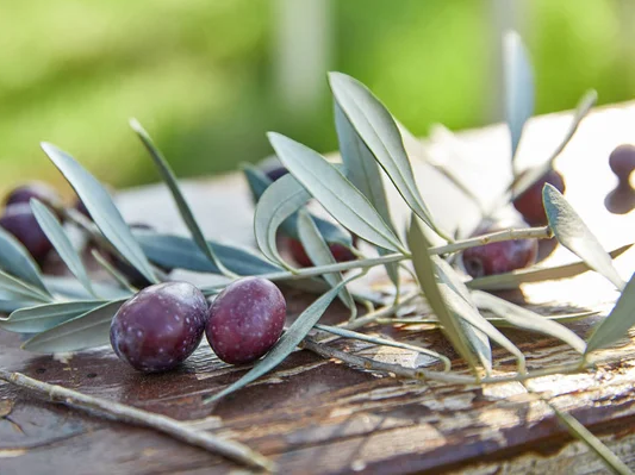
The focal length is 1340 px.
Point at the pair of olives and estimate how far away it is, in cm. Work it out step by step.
Position in the image: (191, 316)
Opposite edges: (110, 335), (285, 312)
Apparent size = sqrt((285 - 110)**2 + (335 - 312)**2) = 177 px
Real size ~ 3.9 cm
Distance = focal length * real size / apparent size = 1340 * 3.9 / 177 = 29.5 cm
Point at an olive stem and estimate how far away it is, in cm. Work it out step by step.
Position in the image: (403, 257)
Opposite edges: (203, 288), (551, 231)
Apparent size = sqrt((551 - 203)**2 + (288 - 231)**2) = 353 px
Real size ~ 7.8 cm
Distance = focal length * real size / apparent size = 1340 * 7.8 / 353 = 29.6 cm
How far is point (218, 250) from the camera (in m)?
0.354
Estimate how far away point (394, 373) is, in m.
0.290
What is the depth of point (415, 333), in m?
0.320
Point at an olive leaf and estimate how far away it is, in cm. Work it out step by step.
Position in the image: (363, 176)
Opposite edges: (335, 102), (397, 286)
Apparent size = sqrt((397 - 335)**2 + (286 - 102)**2) = 194 px
Real size ~ 4.7 cm
Distance = focal length * real size / apparent size = 1340 * 4.7 / 194 = 32.5 cm
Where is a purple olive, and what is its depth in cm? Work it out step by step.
Position in the image: (160, 326)
Opposite edges: (117, 355), (203, 295)
Apparent size = sqrt((203 - 117)**2 + (355 - 295)**2) = 105 px
Real size ~ 2.3 cm
Distance = focal length * real size / apparent size = 1340 * 2.3 / 105 = 29.4 cm
